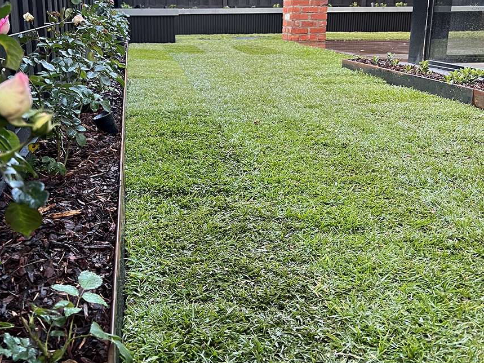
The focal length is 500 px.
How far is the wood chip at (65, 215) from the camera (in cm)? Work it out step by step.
Edge pixels: (48, 217), (81, 211)
True size ≈ 10.7 cm
Apparent size = √((81 - 48)² + (217 - 211)²) = 34 px
Depth = focal length · true size / apparent size = 500 · 10.7 / 34 = 157.4 cm
